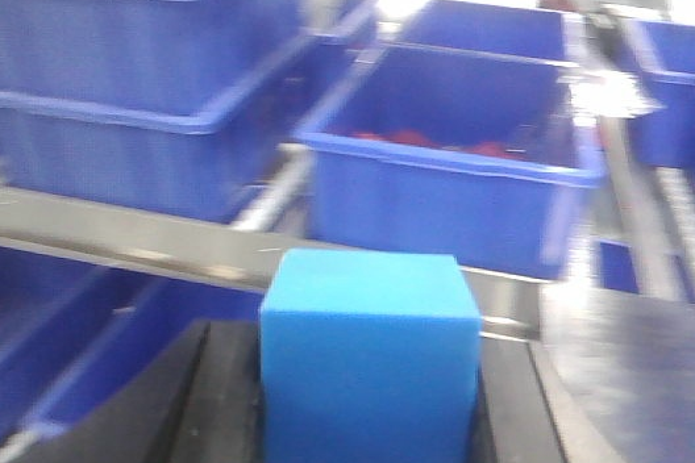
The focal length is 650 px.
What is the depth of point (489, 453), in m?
0.09
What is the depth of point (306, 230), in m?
0.91
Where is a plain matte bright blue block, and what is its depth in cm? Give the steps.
Position in the image: (370, 333)
Opposite edges: (262, 372), (476, 383)
Size in the image = sqrt((476 - 262)**2 + (383 - 372)**2) = 214 px
True size ~ 3.4 cm
Depth = focal length * true size / size in the image = 650 * 3.4 / 214 = 10.3 cm
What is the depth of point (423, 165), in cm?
76.1
